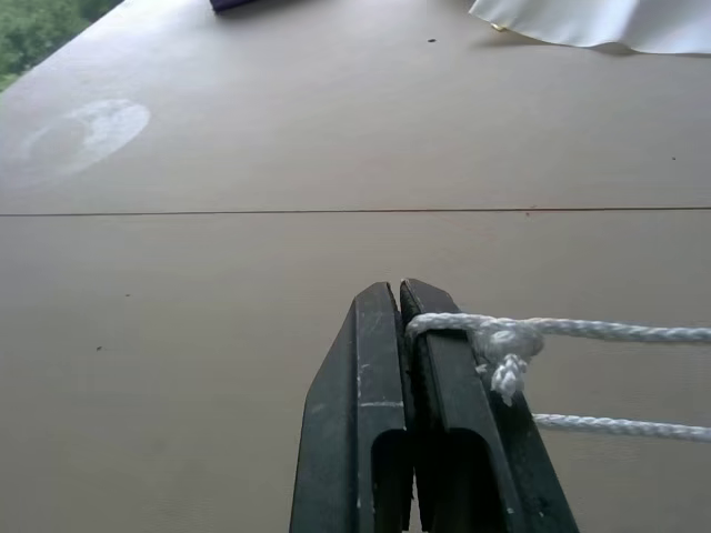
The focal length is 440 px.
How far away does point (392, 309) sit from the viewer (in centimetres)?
8.1

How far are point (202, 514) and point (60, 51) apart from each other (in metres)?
0.534

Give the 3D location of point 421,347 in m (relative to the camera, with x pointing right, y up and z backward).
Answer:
(0.010, -0.013, -0.070)

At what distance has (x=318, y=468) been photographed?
2.18 inches

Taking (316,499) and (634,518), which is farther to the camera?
(634,518)

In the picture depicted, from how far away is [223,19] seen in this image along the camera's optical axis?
0.430m

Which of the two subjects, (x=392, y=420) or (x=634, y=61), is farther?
(x=634, y=61)

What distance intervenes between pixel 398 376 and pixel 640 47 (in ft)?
0.957

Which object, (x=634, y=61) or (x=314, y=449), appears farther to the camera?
(x=634, y=61)

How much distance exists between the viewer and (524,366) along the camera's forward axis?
0.064 metres

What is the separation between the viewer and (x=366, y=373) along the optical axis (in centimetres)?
6.6

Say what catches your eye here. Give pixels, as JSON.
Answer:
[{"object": "knotted cord", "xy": [507, 339]}]

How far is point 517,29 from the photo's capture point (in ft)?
0.972

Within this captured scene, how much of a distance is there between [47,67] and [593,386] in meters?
0.551

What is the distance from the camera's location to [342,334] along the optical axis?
3.00 inches

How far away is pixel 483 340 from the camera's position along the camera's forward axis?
0.068m

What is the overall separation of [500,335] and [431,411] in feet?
0.053

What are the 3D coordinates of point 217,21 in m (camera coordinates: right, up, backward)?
(-0.138, 0.242, -0.428)
